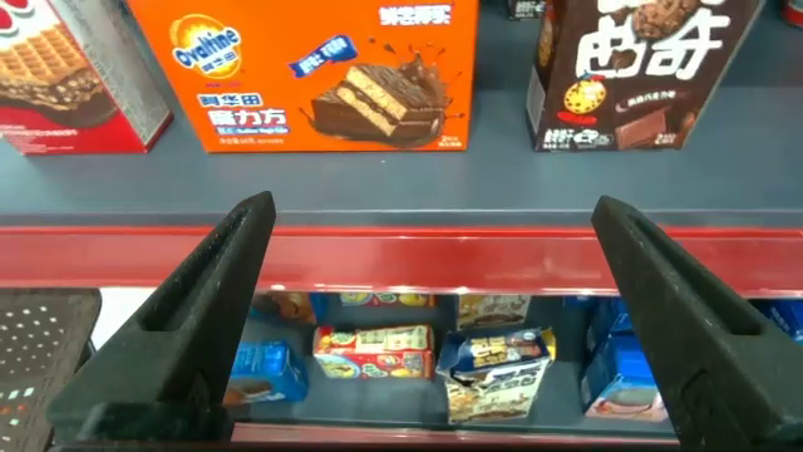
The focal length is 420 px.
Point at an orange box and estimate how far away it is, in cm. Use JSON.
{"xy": [303, 75], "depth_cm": 22.5}
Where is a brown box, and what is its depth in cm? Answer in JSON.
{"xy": [634, 55], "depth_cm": 21.2}
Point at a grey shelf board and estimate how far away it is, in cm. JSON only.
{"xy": [725, 182], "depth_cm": 23.7}
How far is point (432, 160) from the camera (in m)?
0.256
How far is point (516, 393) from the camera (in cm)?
46.2
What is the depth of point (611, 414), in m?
0.510
